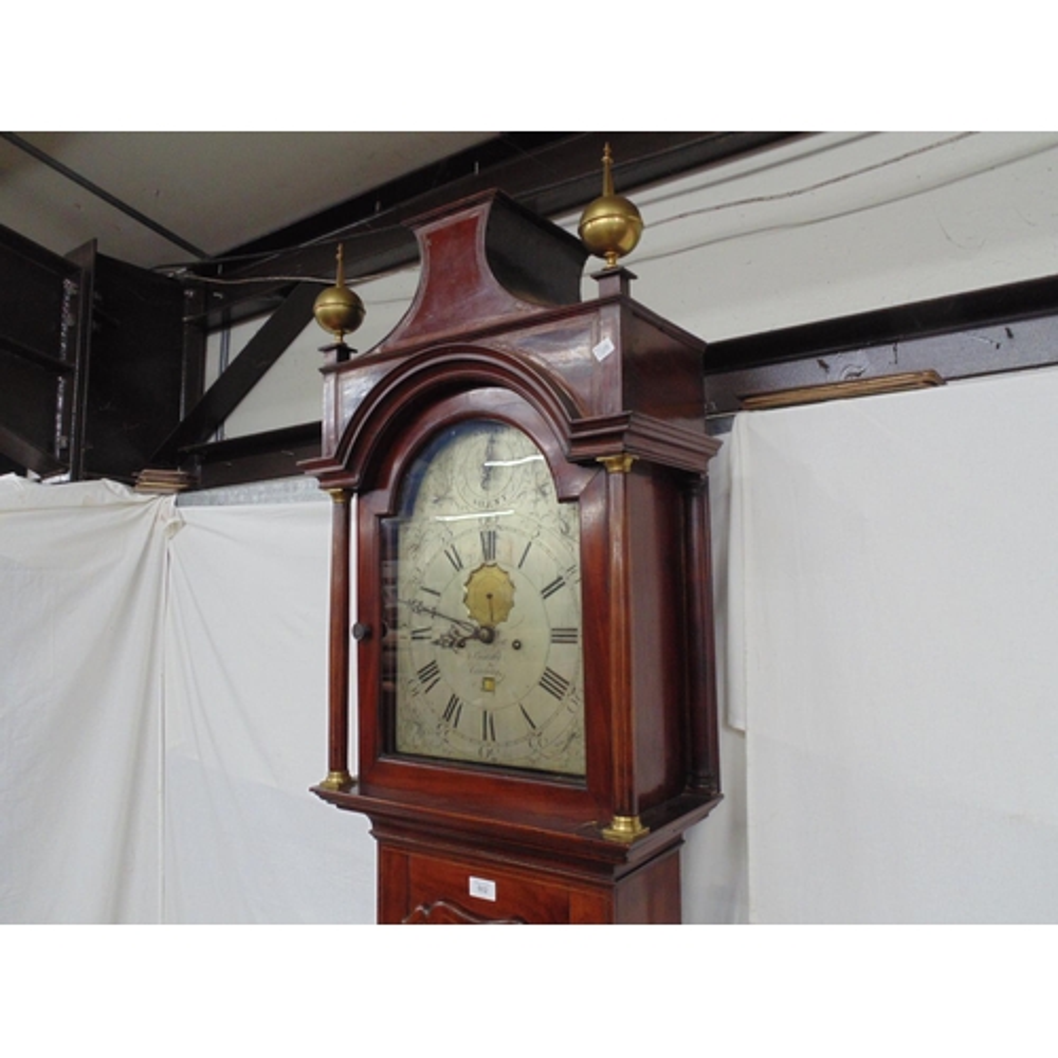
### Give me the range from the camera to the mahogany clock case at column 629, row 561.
Roughly 1.19 metres

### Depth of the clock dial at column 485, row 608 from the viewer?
Roughly 1.30 metres

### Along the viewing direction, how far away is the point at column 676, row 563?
Roughly 1.32 metres

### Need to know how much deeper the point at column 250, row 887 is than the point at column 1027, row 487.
Roughly 0.68 metres

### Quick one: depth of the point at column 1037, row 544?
Roughly 1.23 metres

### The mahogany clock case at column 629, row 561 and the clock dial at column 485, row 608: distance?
Roughly 0.21 metres

